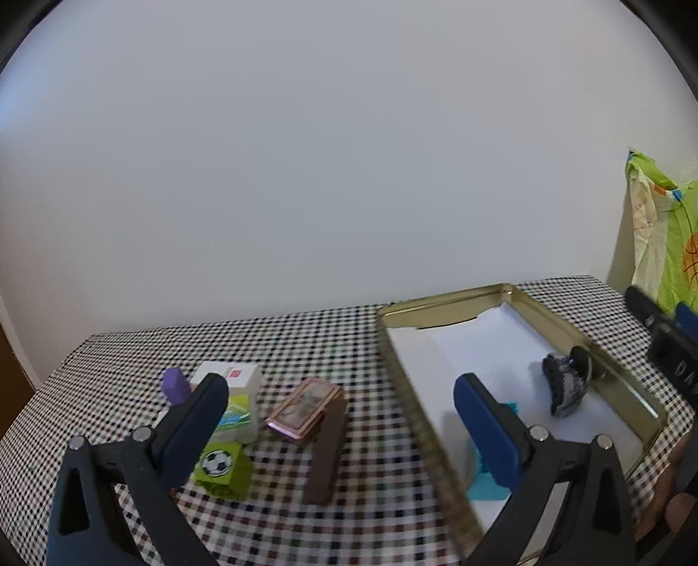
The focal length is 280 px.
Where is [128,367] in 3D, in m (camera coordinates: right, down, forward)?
(-0.355, 0.132, 0.317)

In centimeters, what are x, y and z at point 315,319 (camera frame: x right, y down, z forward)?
(-4.9, 5.5, 40.5)

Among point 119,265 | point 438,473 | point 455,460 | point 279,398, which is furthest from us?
point 119,265

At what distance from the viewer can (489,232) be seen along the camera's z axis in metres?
0.397

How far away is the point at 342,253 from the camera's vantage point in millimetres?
409

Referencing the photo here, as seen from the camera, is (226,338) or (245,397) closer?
(245,397)

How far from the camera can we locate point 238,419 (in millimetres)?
203

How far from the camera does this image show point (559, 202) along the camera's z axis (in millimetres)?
371

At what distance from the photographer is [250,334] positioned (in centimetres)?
38.6

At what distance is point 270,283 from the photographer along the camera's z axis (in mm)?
426

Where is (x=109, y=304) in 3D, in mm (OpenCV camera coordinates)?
(-534, 41, 436)

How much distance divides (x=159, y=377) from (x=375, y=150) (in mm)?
441

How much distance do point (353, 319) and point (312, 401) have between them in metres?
0.176

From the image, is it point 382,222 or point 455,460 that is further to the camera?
point 382,222

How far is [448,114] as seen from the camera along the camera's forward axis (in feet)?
1.068

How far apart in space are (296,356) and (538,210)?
45.4cm

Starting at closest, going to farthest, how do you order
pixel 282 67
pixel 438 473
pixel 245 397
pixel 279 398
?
pixel 438 473 < pixel 245 397 < pixel 279 398 < pixel 282 67

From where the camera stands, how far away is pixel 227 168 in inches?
14.04

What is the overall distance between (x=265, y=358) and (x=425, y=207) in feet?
1.011

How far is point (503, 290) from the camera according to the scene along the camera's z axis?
32.7 centimetres

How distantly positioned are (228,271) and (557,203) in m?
0.590

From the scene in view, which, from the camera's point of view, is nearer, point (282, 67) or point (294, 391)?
point (294, 391)

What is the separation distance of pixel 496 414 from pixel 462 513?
0.295 ft
